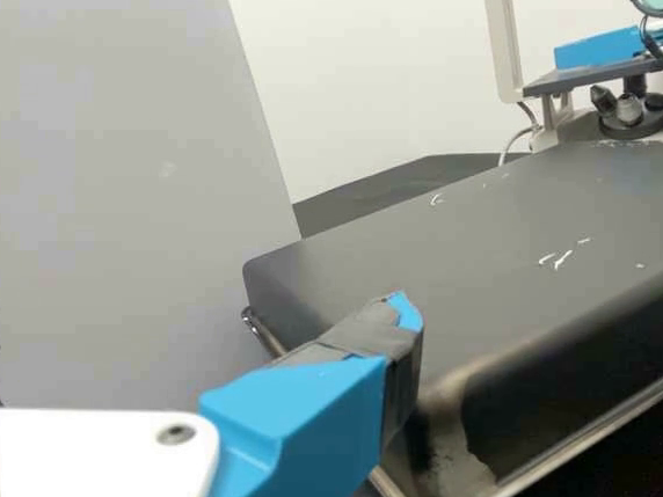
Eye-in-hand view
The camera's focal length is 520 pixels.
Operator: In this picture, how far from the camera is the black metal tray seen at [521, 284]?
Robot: I'd estimate 260 mm.
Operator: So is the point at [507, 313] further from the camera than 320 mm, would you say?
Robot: no
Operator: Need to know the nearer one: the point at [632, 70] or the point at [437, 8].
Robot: the point at [632, 70]
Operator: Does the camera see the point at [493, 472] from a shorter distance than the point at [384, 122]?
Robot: yes
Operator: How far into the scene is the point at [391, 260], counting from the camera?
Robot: I'd say 342 mm.
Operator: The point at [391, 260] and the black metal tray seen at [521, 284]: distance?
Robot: Around 99 mm.
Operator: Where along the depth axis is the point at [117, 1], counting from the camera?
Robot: Close to 389 mm.
